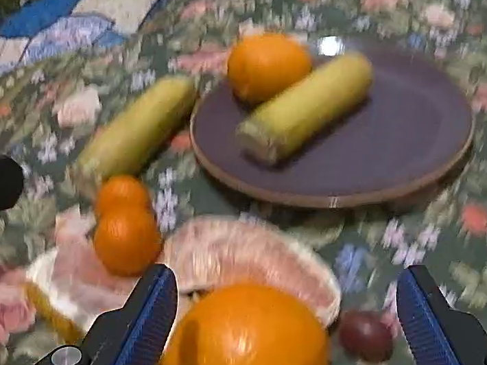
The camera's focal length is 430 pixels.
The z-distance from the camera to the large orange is 12.5 cm.
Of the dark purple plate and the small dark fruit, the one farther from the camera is the dark purple plate.
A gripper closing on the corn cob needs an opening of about 3.5 cm.
